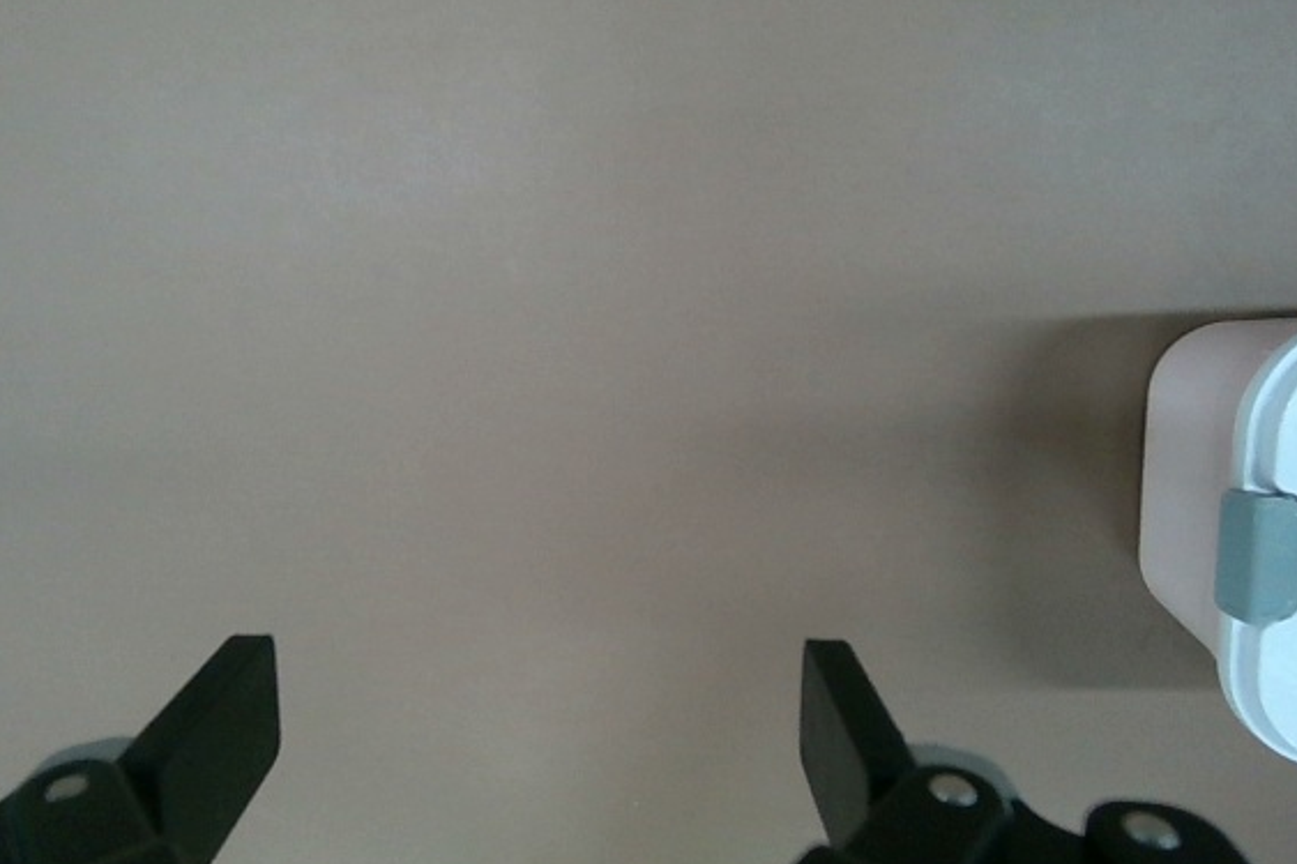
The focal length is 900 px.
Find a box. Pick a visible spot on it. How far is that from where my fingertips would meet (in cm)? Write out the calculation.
Where the fingertips would meet: at (538, 688), depth ≈ 16.4 cm
Box: at (1247, 549), depth ≈ 42.7 cm
Forward = object depth − fingertip depth = 42.7 − 16.4 = 26.3 cm
Right of the fingertips ≈ 32.5 cm
Down from the fingertips ≈ 3.4 cm
Total distance = √(forward² + right² + down²) = √(26.3² + 32.5² + 3.4²) = 41.9 cm
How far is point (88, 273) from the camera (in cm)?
60.0
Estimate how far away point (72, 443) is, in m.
0.619
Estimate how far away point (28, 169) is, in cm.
59.2
